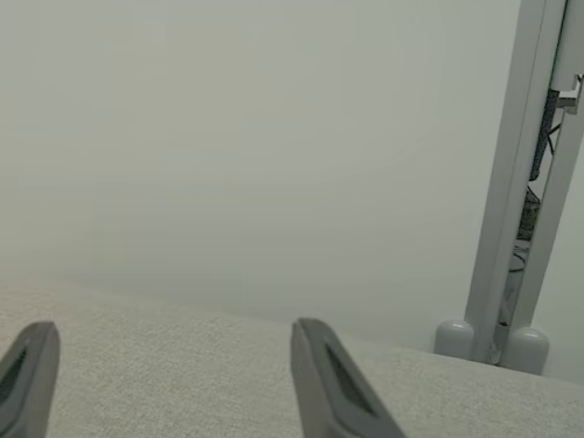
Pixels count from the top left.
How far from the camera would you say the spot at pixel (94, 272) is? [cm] 82.5
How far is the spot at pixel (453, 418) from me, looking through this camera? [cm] 34.0
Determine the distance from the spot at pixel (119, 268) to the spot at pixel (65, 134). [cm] 20.1
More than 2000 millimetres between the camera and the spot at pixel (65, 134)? No.
